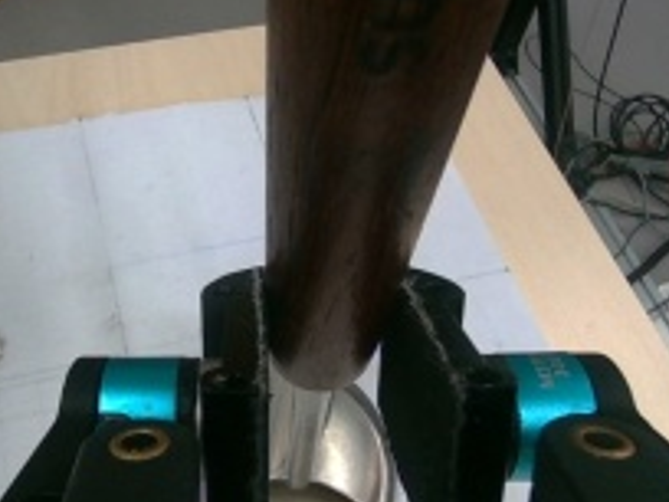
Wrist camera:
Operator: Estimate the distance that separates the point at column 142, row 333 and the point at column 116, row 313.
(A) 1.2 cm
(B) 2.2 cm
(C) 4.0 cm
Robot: B
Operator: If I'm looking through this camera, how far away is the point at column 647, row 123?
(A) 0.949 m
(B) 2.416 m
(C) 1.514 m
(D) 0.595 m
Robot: C
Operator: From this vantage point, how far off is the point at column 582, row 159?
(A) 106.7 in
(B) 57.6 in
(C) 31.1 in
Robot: B
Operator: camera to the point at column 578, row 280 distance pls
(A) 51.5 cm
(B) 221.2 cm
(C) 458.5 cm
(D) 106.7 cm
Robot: A
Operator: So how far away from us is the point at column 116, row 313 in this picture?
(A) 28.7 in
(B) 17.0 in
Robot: B
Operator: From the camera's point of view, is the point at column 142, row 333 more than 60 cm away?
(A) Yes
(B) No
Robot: B
